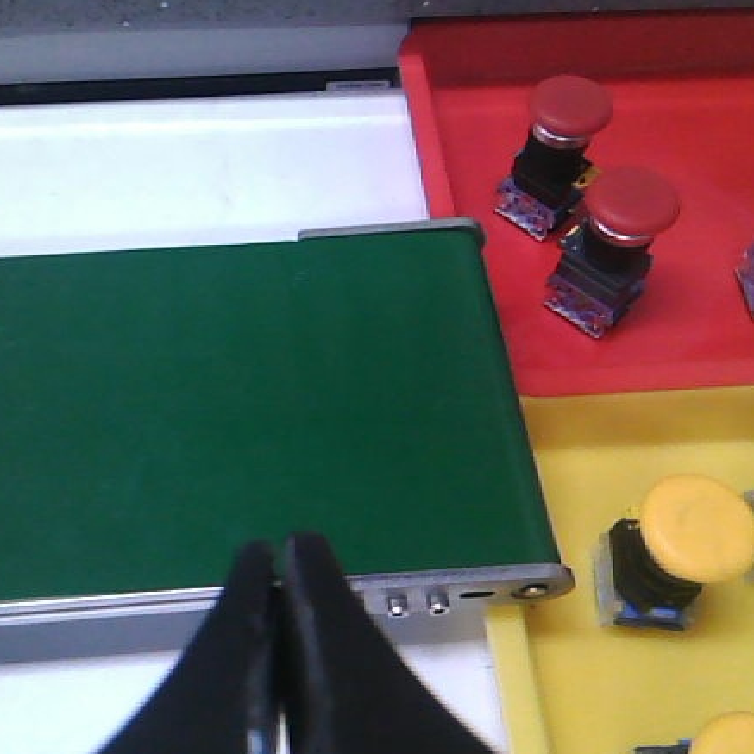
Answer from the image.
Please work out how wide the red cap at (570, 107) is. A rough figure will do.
about 35 mm
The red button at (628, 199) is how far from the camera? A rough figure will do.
about 355 mm
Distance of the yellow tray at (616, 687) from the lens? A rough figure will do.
about 325 mm
